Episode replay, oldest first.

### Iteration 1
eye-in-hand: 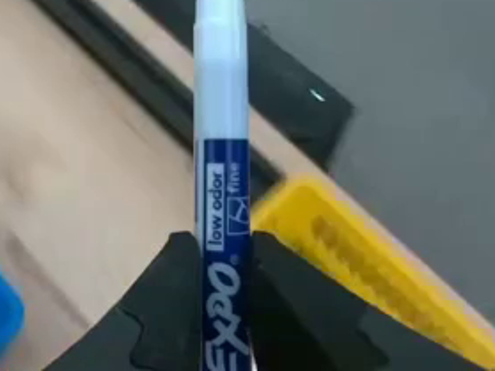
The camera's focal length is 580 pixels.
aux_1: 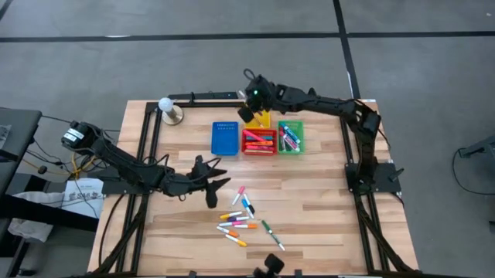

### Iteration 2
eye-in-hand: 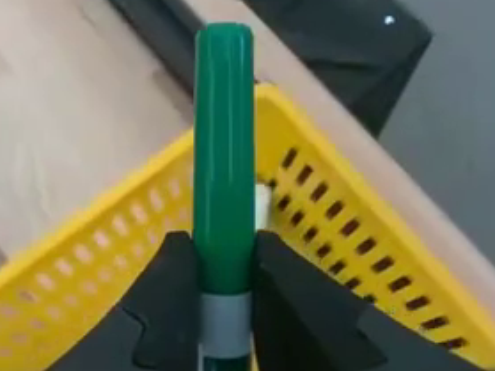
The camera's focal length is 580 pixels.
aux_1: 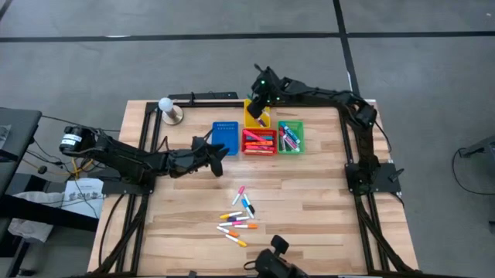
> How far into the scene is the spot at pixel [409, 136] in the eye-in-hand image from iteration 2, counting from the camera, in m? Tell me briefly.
Somewhere near 1.178 metres.
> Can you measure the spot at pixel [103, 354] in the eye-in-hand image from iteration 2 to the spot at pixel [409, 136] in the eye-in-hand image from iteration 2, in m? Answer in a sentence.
The distance is about 1.168 metres.
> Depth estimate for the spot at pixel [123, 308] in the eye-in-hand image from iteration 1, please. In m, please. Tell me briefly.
Close to 0.074 metres.
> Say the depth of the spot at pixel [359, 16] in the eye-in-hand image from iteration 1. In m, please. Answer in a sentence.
The depth is 1.480 metres.
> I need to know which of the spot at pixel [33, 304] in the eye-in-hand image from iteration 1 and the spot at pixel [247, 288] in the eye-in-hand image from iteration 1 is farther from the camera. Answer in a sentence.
The spot at pixel [33, 304] in the eye-in-hand image from iteration 1 is the farther one.
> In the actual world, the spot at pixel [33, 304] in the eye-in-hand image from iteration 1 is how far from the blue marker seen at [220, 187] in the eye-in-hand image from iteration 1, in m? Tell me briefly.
Best guess: 0.195 metres.
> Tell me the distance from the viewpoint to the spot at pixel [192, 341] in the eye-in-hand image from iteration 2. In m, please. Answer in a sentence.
It's about 0.075 metres away.
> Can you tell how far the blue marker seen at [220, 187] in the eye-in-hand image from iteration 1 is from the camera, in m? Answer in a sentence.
Its depth is about 0.100 metres.
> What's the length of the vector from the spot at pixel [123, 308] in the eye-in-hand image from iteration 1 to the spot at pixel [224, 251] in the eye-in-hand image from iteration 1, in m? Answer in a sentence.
That's roughly 0.028 metres.
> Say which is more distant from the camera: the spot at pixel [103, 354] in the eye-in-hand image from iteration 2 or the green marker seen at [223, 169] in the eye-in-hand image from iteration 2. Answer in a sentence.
The green marker seen at [223, 169] in the eye-in-hand image from iteration 2 is the more distant one.
